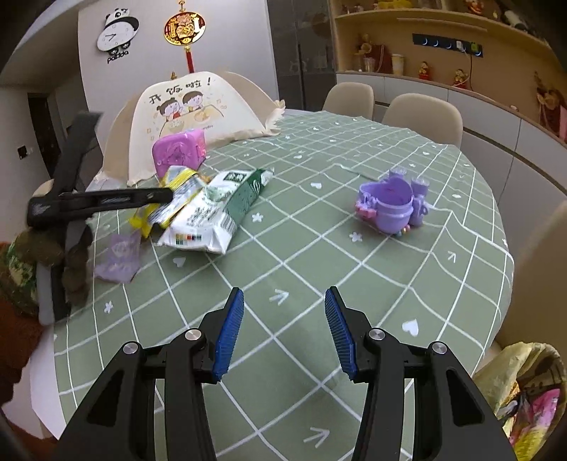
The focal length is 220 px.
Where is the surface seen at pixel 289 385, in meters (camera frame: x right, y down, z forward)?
(0.003, 0.092, 0.116)

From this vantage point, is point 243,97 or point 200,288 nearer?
point 200,288

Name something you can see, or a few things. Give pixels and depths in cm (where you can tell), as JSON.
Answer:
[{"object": "yellow wrapper", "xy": [167, 209], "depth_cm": 22.9}, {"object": "yellow trash bag", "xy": [525, 387]}]

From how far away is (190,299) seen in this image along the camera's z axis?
173 millimetres

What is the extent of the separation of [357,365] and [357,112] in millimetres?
1265

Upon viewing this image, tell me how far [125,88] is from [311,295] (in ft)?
6.966

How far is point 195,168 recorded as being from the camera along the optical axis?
0.370 m

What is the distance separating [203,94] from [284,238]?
1.579ft

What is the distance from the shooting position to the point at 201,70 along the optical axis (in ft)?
4.651

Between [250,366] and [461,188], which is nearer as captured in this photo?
[250,366]

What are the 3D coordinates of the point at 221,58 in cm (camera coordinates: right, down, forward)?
(-56.5, -163.5, 143.2)

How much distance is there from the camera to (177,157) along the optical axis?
13.36 inches

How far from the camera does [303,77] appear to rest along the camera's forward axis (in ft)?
4.948

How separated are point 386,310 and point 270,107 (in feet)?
2.633

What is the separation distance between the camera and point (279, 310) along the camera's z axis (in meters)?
0.159

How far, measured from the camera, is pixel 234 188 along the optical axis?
24.7cm

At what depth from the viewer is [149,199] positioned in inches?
7.98

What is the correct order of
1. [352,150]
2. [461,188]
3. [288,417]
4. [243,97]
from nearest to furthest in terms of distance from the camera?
[288,417] < [461,188] < [352,150] < [243,97]
